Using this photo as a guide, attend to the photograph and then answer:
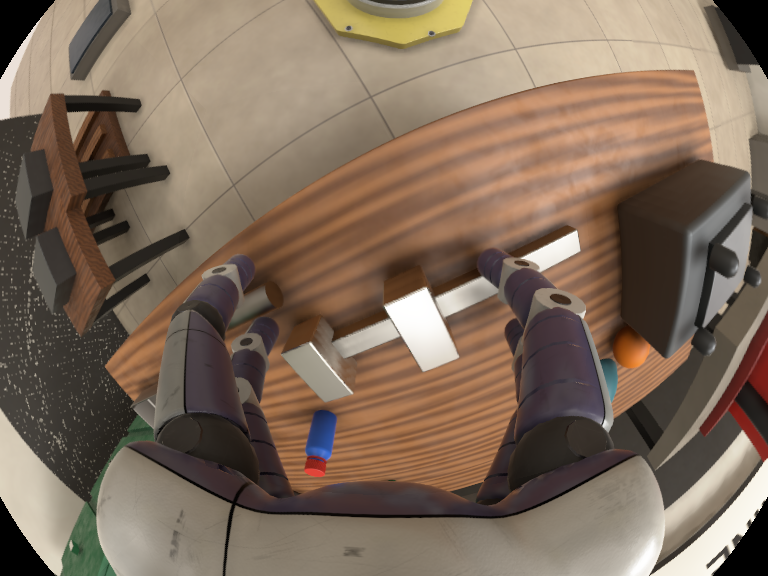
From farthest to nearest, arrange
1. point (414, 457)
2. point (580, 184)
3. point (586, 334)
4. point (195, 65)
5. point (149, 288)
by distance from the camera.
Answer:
1. point (149, 288)
2. point (195, 65)
3. point (414, 457)
4. point (580, 184)
5. point (586, 334)

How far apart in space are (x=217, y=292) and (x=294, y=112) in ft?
2.940

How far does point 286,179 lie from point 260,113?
283mm

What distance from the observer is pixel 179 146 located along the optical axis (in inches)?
29.61

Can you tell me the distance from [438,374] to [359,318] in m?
0.112

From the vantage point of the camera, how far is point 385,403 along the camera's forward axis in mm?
300

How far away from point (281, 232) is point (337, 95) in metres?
0.794

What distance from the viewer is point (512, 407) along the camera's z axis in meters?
0.312

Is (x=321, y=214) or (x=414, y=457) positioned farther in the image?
(x=414, y=457)

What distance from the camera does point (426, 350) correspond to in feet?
0.679

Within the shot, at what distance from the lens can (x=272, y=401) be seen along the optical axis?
1.004 feet

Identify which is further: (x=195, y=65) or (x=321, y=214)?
(x=195, y=65)

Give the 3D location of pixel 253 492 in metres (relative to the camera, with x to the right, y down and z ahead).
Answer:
(-0.027, 0.043, 0.038)

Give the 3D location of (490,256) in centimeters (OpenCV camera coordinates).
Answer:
(7.8, -2.3, 18.1)

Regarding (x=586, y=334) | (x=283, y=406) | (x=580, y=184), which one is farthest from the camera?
(x=283, y=406)

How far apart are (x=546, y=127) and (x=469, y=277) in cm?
15.3

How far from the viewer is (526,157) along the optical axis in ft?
0.589

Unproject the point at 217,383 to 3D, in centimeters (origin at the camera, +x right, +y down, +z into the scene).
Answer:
(-5.1, 2.9, 6.6)

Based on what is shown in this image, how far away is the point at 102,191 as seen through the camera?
0.473 meters

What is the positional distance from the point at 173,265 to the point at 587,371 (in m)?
1.426

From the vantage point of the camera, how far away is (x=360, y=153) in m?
0.813

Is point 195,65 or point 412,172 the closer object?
point 412,172

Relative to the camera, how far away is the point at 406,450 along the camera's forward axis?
13.92 inches
